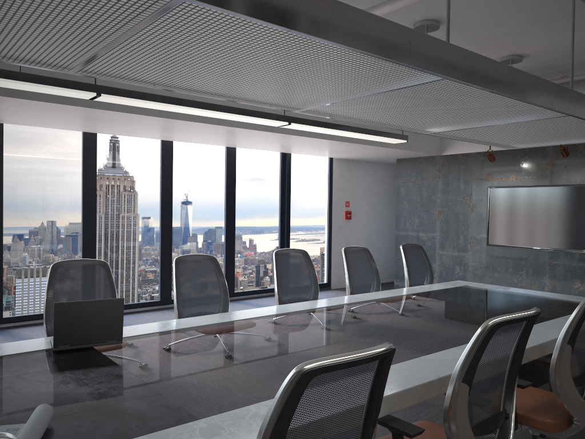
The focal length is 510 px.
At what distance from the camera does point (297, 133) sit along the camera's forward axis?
6847mm

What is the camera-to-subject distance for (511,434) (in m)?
2.17

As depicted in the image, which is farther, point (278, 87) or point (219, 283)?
point (219, 283)

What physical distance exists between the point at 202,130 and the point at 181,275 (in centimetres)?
295

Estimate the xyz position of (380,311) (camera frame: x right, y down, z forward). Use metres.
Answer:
(0.70, 0.73, 4.05)

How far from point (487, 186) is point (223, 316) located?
235 inches

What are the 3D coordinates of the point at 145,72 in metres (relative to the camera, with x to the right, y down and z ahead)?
(-0.83, -0.83, 2.87)

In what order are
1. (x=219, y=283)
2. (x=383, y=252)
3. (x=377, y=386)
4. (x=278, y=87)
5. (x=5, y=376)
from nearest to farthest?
1. (x=377, y=386)
2. (x=5, y=376)
3. (x=278, y=87)
4. (x=219, y=283)
5. (x=383, y=252)

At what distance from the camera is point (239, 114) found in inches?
197

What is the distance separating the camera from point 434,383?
2409 millimetres

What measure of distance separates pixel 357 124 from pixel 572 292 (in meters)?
3.92

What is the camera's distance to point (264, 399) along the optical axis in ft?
7.00

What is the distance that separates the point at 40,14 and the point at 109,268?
2.09 m

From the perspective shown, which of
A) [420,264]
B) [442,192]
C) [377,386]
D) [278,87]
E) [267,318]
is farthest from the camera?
[442,192]

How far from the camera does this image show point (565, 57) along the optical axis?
231 inches

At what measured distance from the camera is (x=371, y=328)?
3453 mm

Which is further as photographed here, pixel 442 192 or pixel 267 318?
pixel 442 192

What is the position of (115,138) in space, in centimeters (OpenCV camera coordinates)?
(-253, -116, 724)

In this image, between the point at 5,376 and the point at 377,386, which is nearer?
the point at 377,386

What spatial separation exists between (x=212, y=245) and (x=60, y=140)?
2779 millimetres

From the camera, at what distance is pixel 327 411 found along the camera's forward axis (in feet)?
5.09

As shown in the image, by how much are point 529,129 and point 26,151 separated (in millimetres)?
5899

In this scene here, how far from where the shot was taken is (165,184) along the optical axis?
7727 mm
